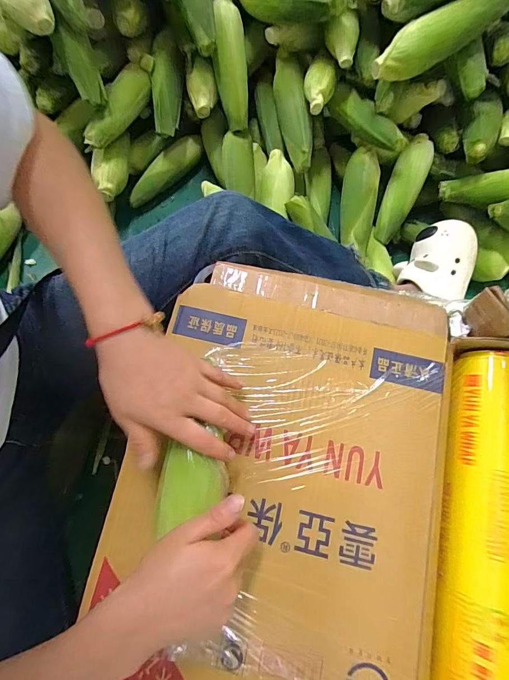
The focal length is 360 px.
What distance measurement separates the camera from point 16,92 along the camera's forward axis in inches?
10.82

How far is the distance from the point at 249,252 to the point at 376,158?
395 millimetres

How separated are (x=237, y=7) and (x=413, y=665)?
0.993m

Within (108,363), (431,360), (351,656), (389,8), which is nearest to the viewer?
(108,363)

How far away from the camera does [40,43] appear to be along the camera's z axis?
2.099ft

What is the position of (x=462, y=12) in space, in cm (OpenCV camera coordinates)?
(32.7, -51.2, 56.0)

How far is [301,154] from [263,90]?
7.26 inches

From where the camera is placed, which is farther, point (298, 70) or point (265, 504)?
point (298, 70)

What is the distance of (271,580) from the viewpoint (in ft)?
1.172

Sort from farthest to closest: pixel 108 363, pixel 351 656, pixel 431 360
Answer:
pixel 431 360, pixel 351 656, pixel 108 363

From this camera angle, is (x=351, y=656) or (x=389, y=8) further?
(x=389, y=8)

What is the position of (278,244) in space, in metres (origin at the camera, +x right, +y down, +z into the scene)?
(0.033, -0.134, 0.502)

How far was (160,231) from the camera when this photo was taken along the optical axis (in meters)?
0.471

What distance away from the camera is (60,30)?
592mm

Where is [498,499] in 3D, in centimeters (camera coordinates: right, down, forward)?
(25.4, 16.6, 37.2)

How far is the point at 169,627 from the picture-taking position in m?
0.267

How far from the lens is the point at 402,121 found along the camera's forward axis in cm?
71.4

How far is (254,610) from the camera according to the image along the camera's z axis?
13.81 inches

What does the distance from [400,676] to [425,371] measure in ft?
0.964

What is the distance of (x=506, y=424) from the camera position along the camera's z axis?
1.288 ft

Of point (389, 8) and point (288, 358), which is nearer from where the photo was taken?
point (288, 358)

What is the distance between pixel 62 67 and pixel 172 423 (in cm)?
69.4

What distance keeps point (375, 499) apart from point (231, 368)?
0.207 meters
